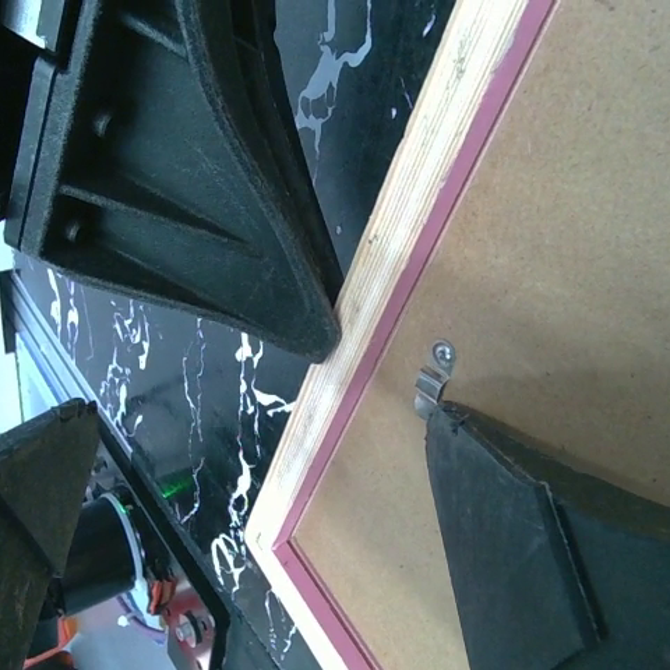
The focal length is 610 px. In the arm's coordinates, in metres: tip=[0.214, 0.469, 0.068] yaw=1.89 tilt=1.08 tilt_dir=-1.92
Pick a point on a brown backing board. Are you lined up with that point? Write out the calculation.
Brown backing board: pixel (646, 292)
Spot straight below the gripper: (374, 380)
Gap right in the picture: about 0.068 m
Gap up in the picture: about 0.037 m
Picture right, in the arm's axes = (cos(yaw), sin(yaw)) = (cos(1.89), sin(1.89)) = (-0.314, 0.949)
Picture up, in the arm's axes = (-sin(yaw), cos(yaw)) = (-0.949, -0.314)
Move = gap right * picture right + gap up * picture up = 0.068 * (-0.314, 0.949) + 0.037 * (-0.949, -0.314) = (-0.056, 0.053) m
Goal = tip + move = (0.214, 0.469) + (-0.056, 0.053) = (0.158, 0.522) m
Length of the move = sqrt((-0.056)^2 + 0.053^2) = 0.077 m
Lined up (within 0.02 m)? 0.077 >= 0.02, so no
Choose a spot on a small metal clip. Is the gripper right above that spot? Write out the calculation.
Small metal clip: pixel (441, 362)
Spot straight below the gripper: (374, 380)
Gap right in the picture: about 0.023 m
Gap up in the picture: about 0.011 m
Picture right, in the arm's axes = (cos(yaw), sin(yaw)) = (cos(1.89), sin(1.89)) = (-0.314, 0.949)
Picture up, in the arm's axes = (-sin(yaw), cos(yaw)) = (-0.949, -0.314)
Move = gap right * picture right + gap up * picture up = 0.023 * (-0.314, 0.949) + 0.011 * (-0.949, -0.314) = (-0.018, 0.018) m
Goal = tip + move = (0.214, 0.469) + (-0.018, 0.018) = (0.196, 0.487) m
Length of the move = sqrt((-0.018)^2 + 0.018^2) = 0.025 m
Lined up (within 0.02 m)? 0.025 >= 0.02, so no
